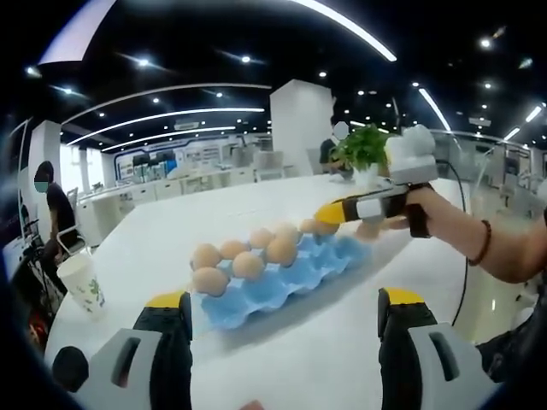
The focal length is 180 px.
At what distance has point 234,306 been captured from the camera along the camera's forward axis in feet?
0.554

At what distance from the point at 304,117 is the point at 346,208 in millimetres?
3708

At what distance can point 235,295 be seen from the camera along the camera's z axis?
0.574ft

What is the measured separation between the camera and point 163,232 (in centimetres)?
43.1

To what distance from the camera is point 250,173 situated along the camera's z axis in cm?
292.1

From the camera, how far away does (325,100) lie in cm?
352.2

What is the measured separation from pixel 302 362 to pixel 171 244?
0.369 meters

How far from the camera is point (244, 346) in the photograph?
5.44 inches

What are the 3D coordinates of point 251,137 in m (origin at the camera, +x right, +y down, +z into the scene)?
(-0.940, -2.220, 5.381)

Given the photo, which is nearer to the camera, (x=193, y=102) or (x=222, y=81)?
(x=222, y=81)

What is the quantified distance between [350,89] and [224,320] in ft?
16.299

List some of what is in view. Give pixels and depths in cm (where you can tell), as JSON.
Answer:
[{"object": "square white pillar", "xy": [301, 128], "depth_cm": 340.5}, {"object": "green potted plant", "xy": [366, 147], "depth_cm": 79.4}, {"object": "dark ceiling", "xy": [256, 34]}, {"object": "paper cup", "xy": [82, 284]}]

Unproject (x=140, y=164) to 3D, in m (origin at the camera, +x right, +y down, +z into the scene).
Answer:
(-4.286, -1.334, 4.171)

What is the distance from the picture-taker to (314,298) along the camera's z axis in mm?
204

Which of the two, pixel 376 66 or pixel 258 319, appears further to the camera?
pixel 376 66

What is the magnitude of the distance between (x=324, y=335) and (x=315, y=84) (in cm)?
437.3

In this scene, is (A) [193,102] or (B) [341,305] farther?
(A) [193,102]

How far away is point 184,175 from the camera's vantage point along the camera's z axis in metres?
2.569
